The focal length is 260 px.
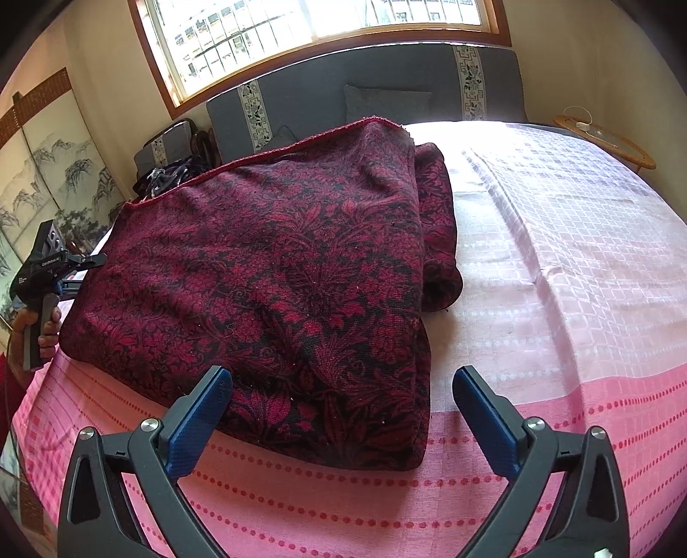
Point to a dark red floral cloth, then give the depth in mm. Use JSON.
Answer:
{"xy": [280, 280], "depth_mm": 140}

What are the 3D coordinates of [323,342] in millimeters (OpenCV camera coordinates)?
(-8, 22, 110)

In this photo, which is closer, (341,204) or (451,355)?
(451,355)

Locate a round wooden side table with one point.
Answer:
(600, 137)

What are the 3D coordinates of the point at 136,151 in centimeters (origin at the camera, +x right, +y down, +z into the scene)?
(-148.2, -100.4, 127.0)

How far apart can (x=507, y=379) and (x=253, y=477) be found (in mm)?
139

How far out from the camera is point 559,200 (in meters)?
0.19

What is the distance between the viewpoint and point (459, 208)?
0.21m

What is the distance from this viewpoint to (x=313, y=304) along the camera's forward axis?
0.12 metres

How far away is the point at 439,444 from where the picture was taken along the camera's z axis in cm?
10.0

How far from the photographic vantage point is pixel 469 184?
232mm

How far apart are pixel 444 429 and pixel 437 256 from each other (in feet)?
0.31

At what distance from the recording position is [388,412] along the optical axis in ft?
0.30

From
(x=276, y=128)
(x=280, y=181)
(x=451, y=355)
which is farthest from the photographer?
(x=276, y=128)

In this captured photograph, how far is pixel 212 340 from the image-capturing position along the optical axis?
12.7cm

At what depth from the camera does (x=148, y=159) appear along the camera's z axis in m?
1.21

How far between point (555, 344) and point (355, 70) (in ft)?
4.03

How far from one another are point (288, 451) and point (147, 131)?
206.1 cm

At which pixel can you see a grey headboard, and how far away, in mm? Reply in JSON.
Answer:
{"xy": [308, 93], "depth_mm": 953}

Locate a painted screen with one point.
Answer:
(44, 171)

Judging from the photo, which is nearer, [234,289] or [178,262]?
[234,289]
